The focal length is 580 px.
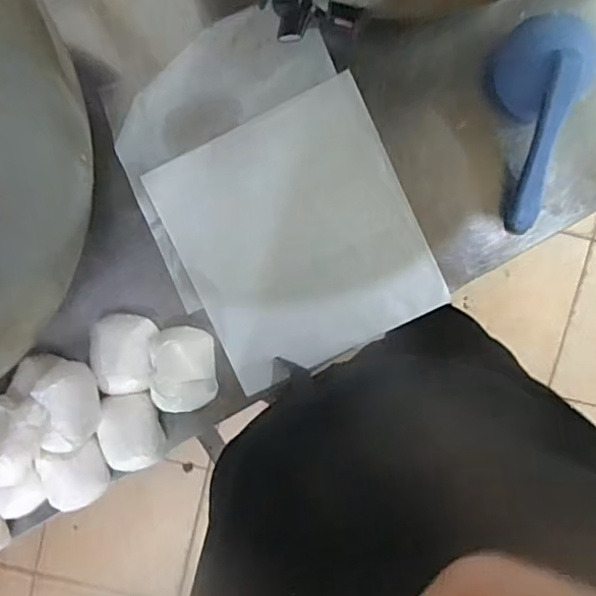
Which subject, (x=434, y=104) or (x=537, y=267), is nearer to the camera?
(x=434, y=104)

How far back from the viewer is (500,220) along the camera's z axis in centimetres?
64.7

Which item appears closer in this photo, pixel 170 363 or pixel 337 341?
pixel 170 363

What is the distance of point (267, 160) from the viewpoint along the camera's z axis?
2.037ft

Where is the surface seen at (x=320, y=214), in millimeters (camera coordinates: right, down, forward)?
(23, -90, 638)

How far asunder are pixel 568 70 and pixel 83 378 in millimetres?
559

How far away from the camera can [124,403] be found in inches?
23.87

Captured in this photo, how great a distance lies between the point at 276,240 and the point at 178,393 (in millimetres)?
196

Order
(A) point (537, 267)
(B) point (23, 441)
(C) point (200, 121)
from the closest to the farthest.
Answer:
(B) point (23, 441) < (C) point (200, 121) < (A) point (537, 267)

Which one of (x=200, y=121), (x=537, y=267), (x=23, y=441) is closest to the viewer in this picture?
(x=23, y=441)

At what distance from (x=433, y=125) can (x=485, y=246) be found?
0.14 metres

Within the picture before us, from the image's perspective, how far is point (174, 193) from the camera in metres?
0.62

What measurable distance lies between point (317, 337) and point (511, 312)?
0.98m

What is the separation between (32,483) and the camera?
1.934 feet

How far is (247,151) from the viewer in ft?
2.02

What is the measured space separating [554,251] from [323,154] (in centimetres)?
105.3

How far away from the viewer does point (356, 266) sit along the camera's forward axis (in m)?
0.64

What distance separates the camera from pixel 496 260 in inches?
25.80

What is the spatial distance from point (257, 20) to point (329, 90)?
10.1cm

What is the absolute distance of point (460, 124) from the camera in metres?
0.65

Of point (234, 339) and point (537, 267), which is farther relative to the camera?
point (537, 267)

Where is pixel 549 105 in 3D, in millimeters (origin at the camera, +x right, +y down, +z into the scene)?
(239, -183, 582)

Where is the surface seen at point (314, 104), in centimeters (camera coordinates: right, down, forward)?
(1.5, -20.0, 61.5)
